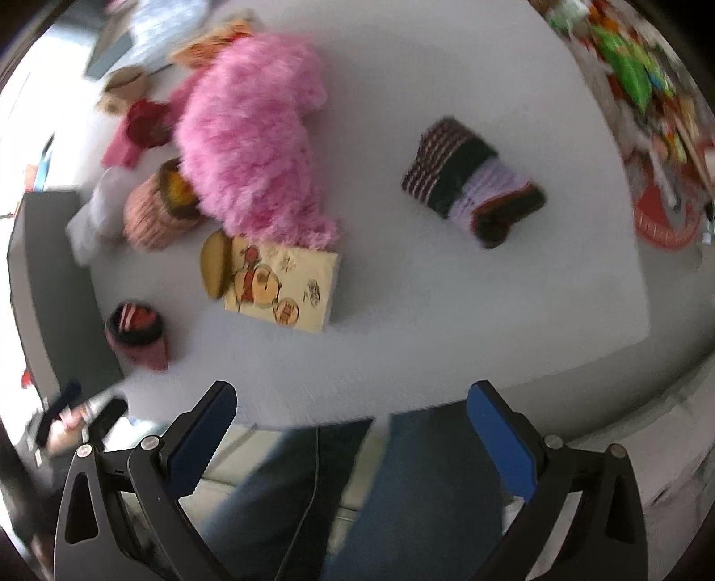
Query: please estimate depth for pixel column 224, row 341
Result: 9.2 in
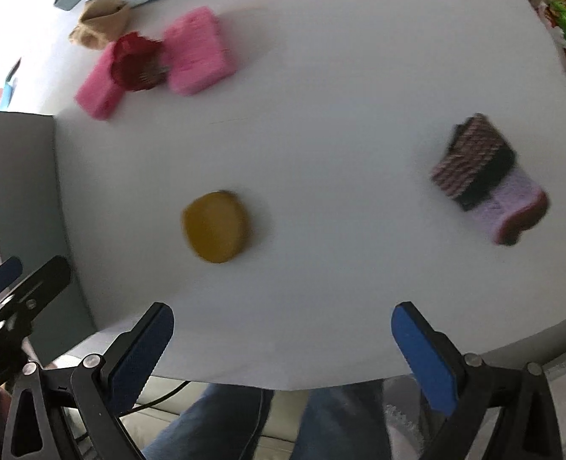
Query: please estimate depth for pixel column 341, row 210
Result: 5.7 in
